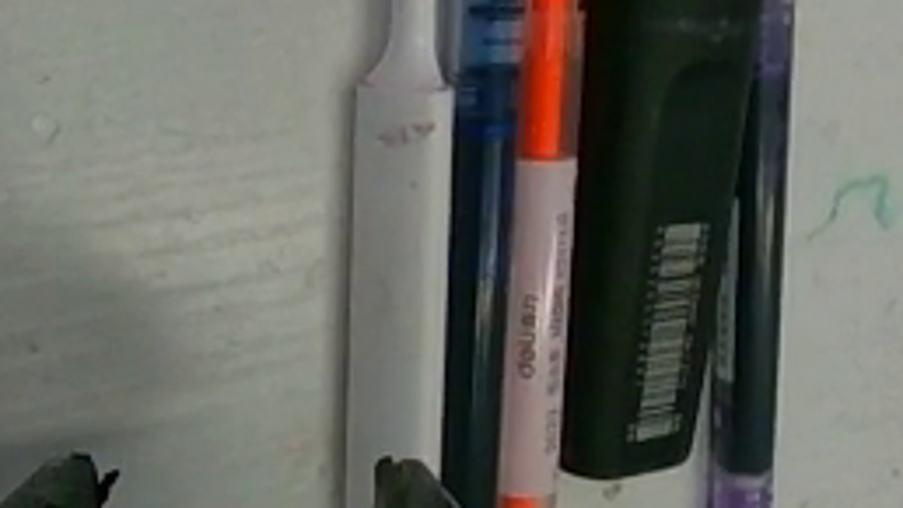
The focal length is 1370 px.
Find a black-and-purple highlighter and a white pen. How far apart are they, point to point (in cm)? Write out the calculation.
Black-and-purple highlighter: at (659, 215), depth ≈ 18.4 cm
White pen: at (397, 359), depth ≈ 17.9 cm
Difference across the image ≈ 4.0 cm
Depth difference = 18.4 - 17.9 = 0.5 cm
Straight-line distance = sqrt(difference across the image^2 + depth difference^2) = sqrt(4.0^2 + 0.5^2) = 4.0 cm
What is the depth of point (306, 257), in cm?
17.6
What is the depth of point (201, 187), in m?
0.166
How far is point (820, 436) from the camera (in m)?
0.232
